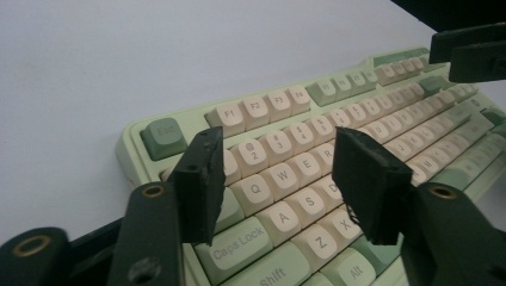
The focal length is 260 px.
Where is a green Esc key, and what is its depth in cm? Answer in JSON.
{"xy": [162, 136], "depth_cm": 12.7}
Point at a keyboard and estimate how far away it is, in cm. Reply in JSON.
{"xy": [289, 241], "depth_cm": 12.3}
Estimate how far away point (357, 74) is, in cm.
21.5
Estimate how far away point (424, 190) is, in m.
0.066
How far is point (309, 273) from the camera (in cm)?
11.3
